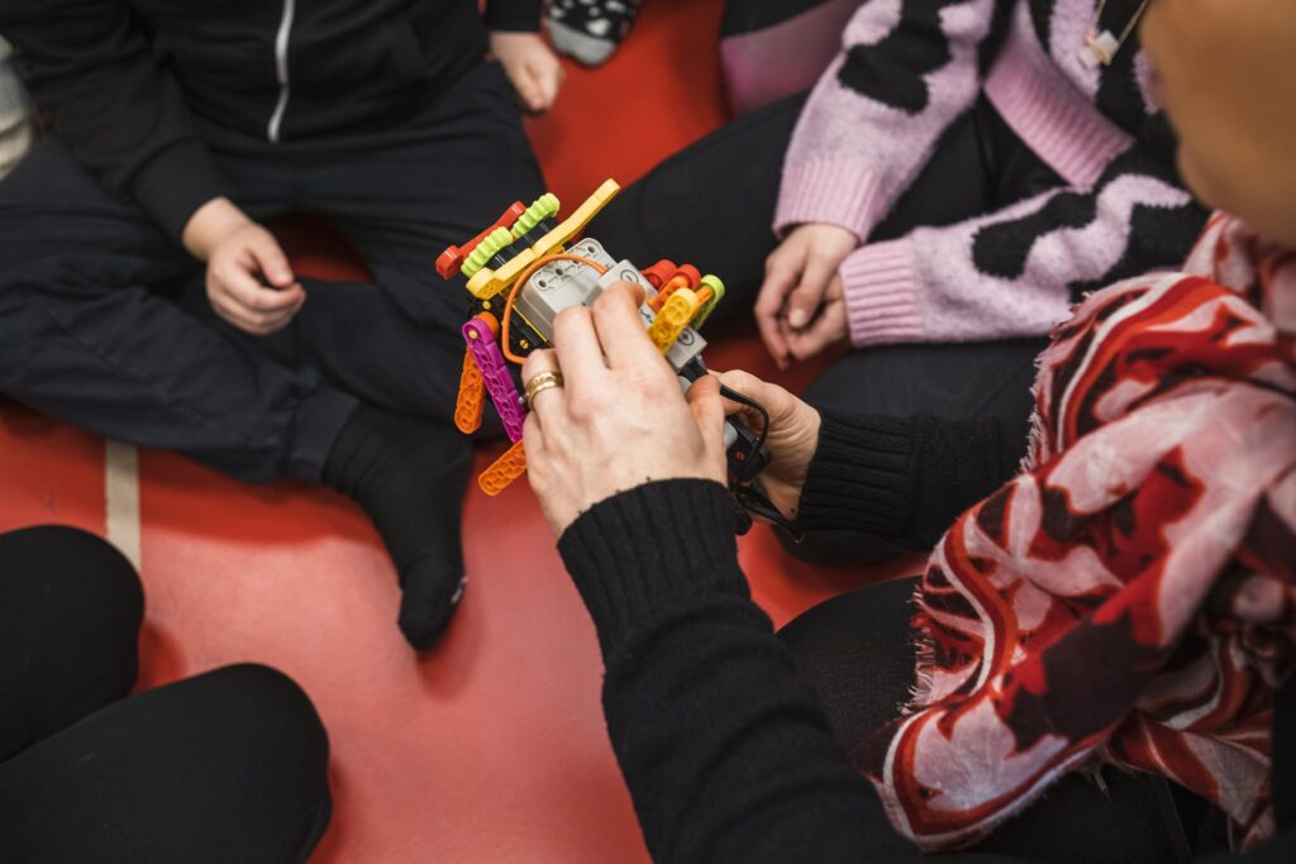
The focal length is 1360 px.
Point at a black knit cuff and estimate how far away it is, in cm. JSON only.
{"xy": [652, 552], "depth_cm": 60.4}
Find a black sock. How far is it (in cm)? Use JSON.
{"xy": [410, 507], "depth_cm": 99.6}
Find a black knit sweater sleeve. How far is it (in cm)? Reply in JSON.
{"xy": [904, 475], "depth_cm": 77.3}
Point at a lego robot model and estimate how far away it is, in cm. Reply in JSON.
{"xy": [553, 283], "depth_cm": 65.5}
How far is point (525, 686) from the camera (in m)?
0.976
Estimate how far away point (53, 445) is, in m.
1.063
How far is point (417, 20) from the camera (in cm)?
100.2
